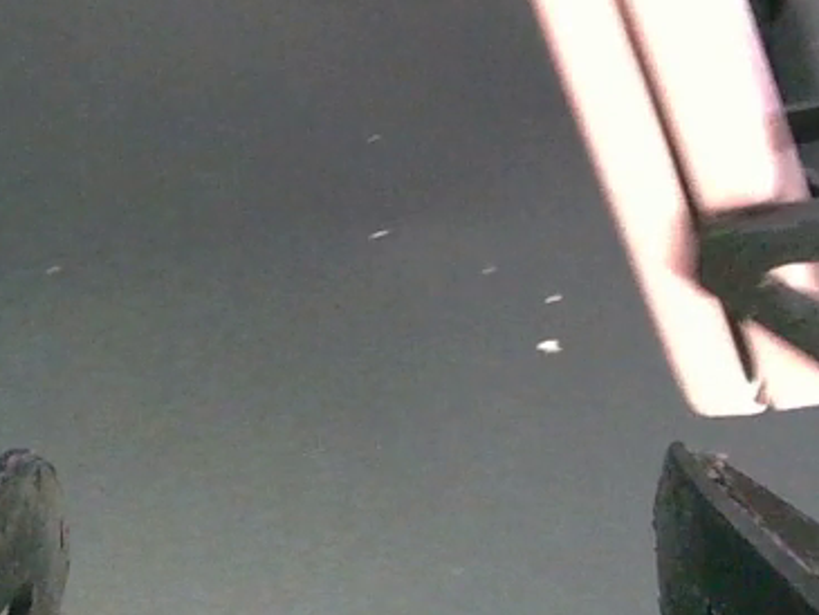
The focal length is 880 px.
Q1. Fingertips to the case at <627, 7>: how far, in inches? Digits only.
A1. 5

